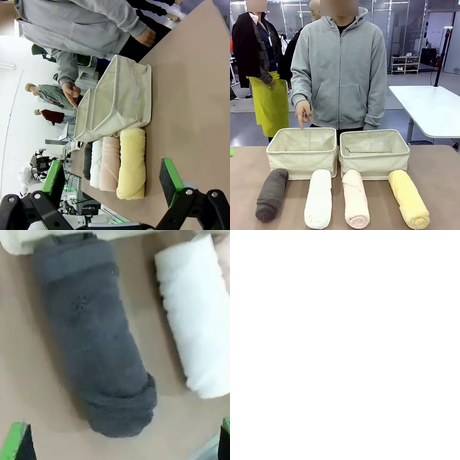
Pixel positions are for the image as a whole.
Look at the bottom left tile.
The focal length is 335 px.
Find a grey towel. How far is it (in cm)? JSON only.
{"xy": [94, 335], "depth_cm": 29.7}
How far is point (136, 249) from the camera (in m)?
0.428
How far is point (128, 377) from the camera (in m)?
0.308
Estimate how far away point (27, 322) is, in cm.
32.5
